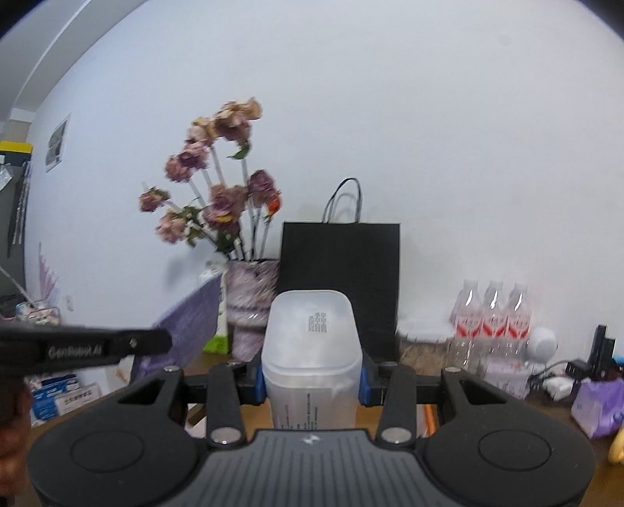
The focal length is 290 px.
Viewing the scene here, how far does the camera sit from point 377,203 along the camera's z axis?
2.088 ft

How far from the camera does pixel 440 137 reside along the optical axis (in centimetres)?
56.6

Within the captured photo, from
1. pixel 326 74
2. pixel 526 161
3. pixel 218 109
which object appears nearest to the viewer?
pixel 526 161

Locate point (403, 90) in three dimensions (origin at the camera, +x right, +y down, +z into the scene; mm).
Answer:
(223, -472, 578)

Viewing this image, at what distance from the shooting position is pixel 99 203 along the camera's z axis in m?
1.00

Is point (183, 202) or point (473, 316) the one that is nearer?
point (473, 316)

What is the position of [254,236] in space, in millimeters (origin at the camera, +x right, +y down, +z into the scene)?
(-124, -95, 602)

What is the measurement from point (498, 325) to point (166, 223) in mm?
747

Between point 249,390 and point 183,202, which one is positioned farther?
point 183,202

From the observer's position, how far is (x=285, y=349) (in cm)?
10.6

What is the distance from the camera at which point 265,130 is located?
709 millimetres

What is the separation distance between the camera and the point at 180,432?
0.05 metres

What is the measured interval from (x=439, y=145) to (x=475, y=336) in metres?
0.43

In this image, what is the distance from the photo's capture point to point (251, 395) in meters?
0.09

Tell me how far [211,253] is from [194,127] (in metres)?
0.38

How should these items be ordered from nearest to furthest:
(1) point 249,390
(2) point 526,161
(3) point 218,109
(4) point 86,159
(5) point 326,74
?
(1) point 249,390 → (2) point 526,161 → (5) point 326,74 → (3) point 218,109 → (4) point 86,159

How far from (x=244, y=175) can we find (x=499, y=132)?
2.111 feet

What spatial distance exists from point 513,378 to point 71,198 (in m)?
1.92

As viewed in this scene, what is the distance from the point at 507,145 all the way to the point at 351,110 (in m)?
0.39

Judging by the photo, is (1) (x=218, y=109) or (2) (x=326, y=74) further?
(1) (x=218, y=109)

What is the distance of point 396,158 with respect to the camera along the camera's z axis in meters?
0.61

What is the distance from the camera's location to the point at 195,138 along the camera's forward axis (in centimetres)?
51.5

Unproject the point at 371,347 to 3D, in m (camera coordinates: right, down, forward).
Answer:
(0.115, 0.129, 0.557)
